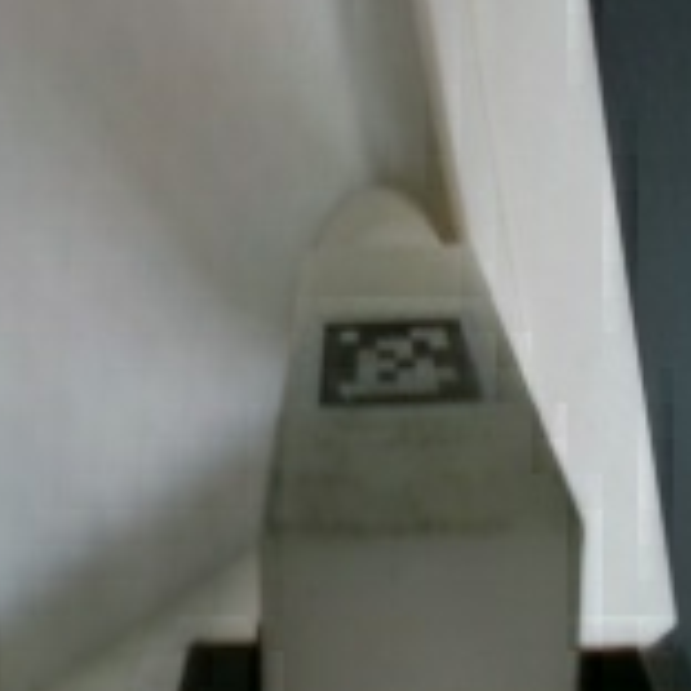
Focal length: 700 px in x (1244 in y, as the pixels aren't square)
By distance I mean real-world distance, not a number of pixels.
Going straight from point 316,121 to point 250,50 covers 1.6 cm.
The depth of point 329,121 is 15.1 cm.
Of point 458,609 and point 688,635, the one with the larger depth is point 688,635.
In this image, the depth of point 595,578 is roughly 14.1 cm.
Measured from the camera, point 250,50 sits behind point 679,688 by 7.0 cm.
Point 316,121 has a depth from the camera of 15.1 cm.
